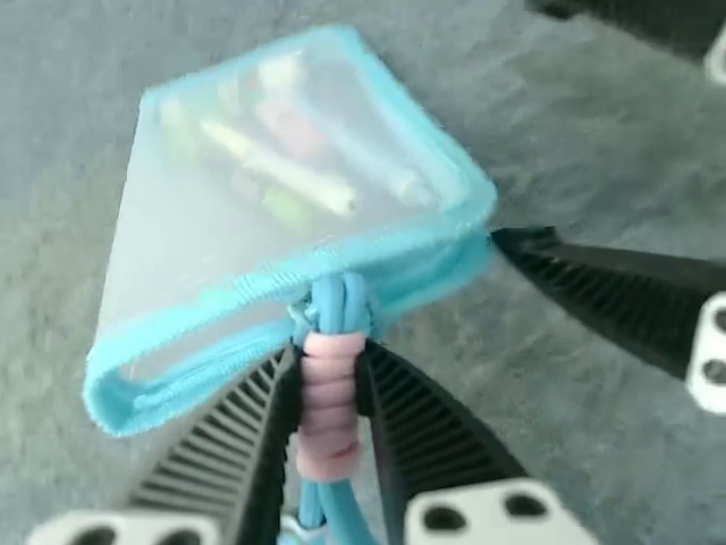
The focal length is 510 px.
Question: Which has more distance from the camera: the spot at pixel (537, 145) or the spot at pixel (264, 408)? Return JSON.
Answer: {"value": "spot at pixel (537, 145)"}

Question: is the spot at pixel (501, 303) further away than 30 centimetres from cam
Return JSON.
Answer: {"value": false}

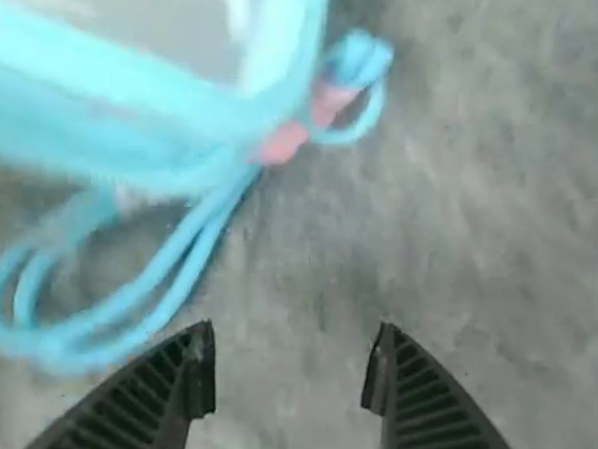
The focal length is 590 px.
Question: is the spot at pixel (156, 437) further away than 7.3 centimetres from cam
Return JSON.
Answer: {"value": true}

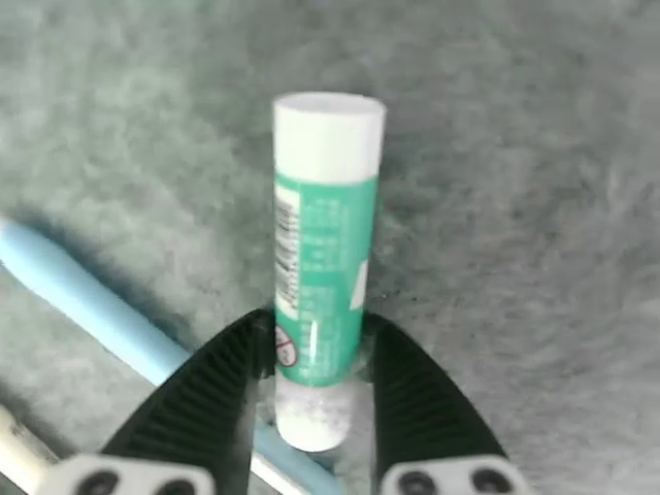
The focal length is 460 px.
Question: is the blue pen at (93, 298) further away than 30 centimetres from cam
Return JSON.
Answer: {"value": false}

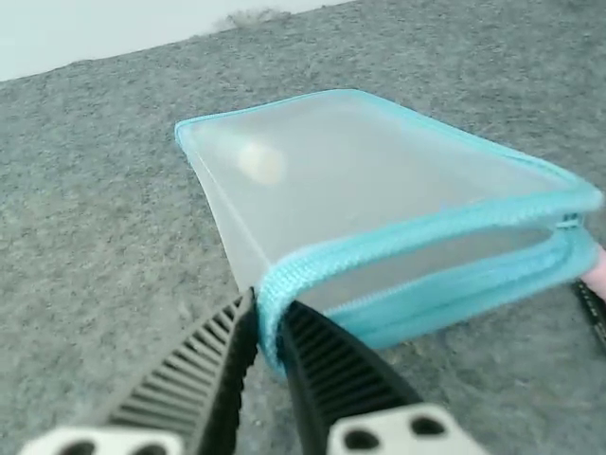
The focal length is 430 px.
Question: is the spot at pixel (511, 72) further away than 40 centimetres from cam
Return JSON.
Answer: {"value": false}

